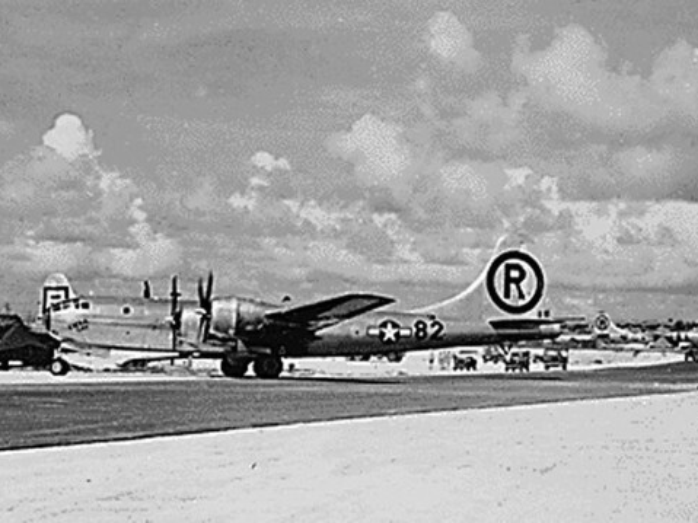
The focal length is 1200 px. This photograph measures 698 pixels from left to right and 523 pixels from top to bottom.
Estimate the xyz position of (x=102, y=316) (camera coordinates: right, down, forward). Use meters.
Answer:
(-10.29, 2.32, 49.99)

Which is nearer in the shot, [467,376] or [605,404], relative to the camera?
[605,404]

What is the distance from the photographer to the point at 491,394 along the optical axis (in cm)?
3797

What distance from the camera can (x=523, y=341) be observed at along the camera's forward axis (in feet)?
184

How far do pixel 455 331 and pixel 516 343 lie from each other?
503 centimetres

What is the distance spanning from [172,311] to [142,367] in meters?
10.8

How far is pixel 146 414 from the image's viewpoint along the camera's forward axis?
27.2 m

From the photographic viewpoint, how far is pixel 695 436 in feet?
72.7

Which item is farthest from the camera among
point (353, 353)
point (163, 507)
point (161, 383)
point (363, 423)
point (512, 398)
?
point (353, 353)

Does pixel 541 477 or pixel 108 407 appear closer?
pixel 541 477

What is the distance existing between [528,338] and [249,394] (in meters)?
22.3

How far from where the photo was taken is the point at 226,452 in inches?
756

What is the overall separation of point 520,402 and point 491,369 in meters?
42.6

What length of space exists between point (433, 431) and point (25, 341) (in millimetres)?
36617

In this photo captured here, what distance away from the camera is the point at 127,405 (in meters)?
29.8

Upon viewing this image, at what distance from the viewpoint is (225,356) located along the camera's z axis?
49366 mm

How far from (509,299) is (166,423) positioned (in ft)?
112

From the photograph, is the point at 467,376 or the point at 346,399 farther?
the point at 467,376

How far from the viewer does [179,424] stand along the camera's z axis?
24.7 m

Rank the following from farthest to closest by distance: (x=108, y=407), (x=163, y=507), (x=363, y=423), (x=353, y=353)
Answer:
1. (x=353, y=353)
2. (x=108, y=407)
3. (x=363, y=423)
4. (x=163, y=507)

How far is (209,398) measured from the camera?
109 feet

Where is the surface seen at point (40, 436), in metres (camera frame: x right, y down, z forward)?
(-5.65, 3.20, 21.82)

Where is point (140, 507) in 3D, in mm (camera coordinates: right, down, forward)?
(-2435, 2879, 13986)
